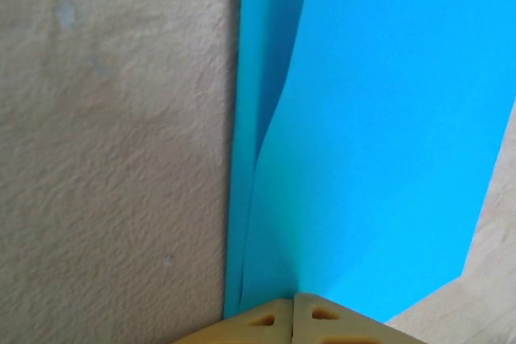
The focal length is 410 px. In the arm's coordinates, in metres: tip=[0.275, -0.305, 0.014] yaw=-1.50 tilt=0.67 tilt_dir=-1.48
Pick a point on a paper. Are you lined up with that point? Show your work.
Paper: at (395, 124)
Going straight down, the gripper lands at: (288, 313)
Error right in the image ~ 0.029 m
Error up in the image ~ 0.040 m
Image right, in the arm's axes = (cos(yaw), sin(yaw)) = (cos(-1.50), sin(-1.50)) = (0.071, -0.997)
Image up, in the arm's axes = (-sin(yaw), cos(yaw)) = (0.997, 0.071)
Move = error right * image right + error up * image up = 0.029 * (0.071, -0.997) + 0.040 * (0.997, 0.071) = (0.042, -0.026) m
New position = tip + move = (0.275, -0.305) + (0.042, -0.026) = (0.317, -0.331) m
Distance to move = sqrt(0.042**2 + (-0.026)**2) = 0.049 m
Lined up (within 0.02 m)? 0.049 >= 0.02, so no
